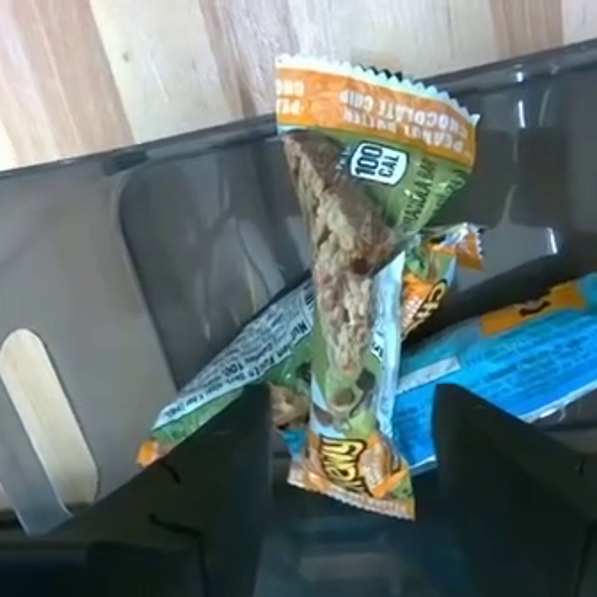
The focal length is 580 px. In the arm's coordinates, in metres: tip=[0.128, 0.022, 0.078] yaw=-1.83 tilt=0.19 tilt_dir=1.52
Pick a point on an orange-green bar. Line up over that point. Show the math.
Orange-green bar: pixel (356, 267)
Going straight down, the gripper lands at: (377, 345)
Error right in the picture ≈ -0.005 m
Error up in the picture ≈ 0.020 m
Picture right, in the arm's axes = (cos(yaw), sin(yaw)) = (cos(-1.83), sin(-1.83)) = (-0.256, -0.967)
Picture up, in the arm's axes = (-sin(yaw), cos(yaw)) = (0.967, -0.256)
Move = error right × picture right + error up × picture up = -0.005 × (-0.256, -0.967) + 0.020 × (0.967, -0.256) = (0.021, 0.000) m
New position = tip + move = (0.128, 0.022) + (0.021, 0.000) = (0.149, 0.022) m
Length of the move = √(0.021² + 0.000²) = 0.021 m
Lined up already (within 0.02 m)? 0.021 ≥ 0.02, so no
